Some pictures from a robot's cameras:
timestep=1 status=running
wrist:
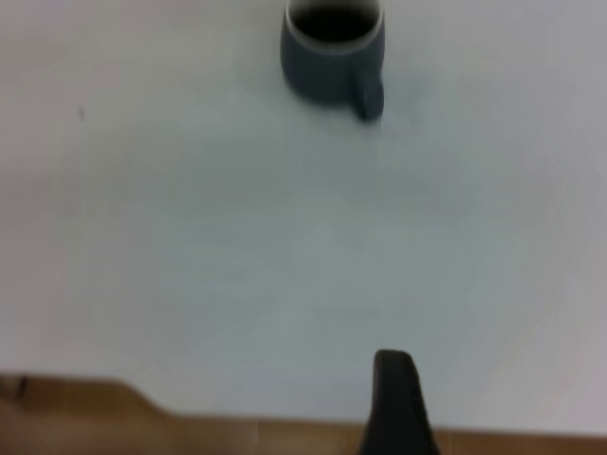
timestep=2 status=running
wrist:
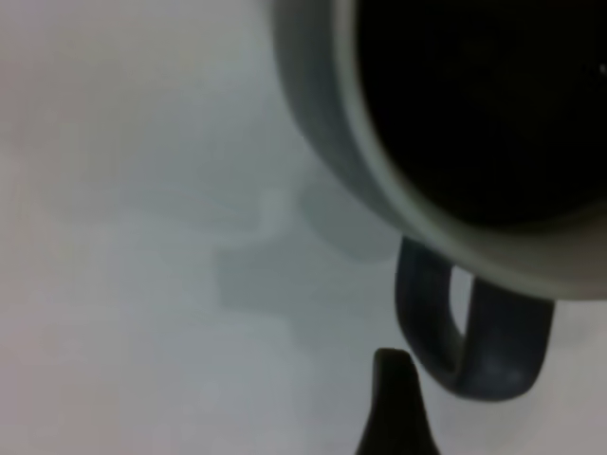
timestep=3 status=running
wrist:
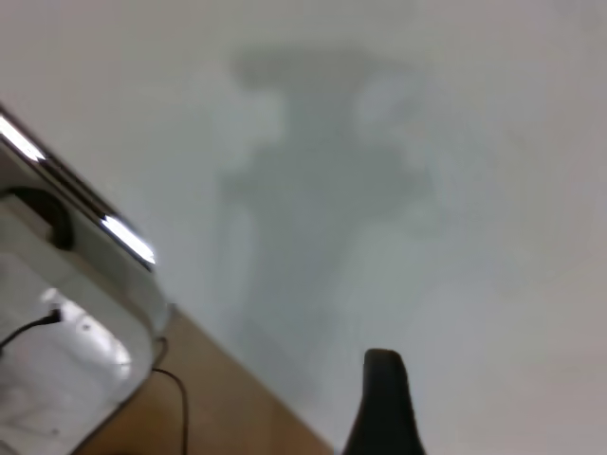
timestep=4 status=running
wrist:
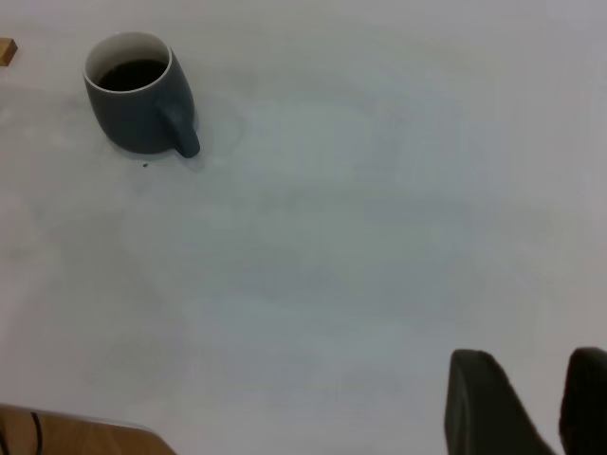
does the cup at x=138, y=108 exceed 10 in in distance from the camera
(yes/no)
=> Yes
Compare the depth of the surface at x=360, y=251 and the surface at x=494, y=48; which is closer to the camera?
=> The surface at x=360, y=251
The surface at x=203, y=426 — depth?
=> 17.8 in
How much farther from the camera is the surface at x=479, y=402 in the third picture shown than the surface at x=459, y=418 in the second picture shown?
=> 12.0 in
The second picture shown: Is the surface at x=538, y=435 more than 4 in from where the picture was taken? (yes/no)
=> Yes
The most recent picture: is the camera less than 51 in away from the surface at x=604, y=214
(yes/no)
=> Yes
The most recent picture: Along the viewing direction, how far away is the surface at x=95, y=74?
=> 21.4 in
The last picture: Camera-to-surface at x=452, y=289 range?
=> 20.3 in
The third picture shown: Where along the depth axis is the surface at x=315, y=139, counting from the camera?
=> 17.9 in
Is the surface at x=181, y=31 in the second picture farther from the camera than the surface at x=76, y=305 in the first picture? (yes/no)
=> No
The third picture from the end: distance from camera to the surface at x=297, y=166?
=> 7.2 in
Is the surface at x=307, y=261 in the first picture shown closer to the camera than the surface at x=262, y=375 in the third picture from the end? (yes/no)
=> No
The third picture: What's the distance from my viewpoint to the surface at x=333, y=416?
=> 20.1 in
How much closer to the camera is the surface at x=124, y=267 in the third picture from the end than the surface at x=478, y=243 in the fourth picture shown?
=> 13.9 in
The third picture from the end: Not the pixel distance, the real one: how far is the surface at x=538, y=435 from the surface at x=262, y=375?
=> 4.4 in
